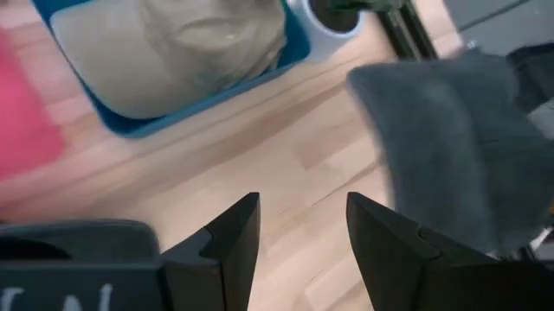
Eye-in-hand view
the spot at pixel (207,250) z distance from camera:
6.3 centimeters.
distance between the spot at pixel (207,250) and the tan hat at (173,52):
28.6 centimeters.
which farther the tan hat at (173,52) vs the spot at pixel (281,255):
The spot at pixel (281,255).
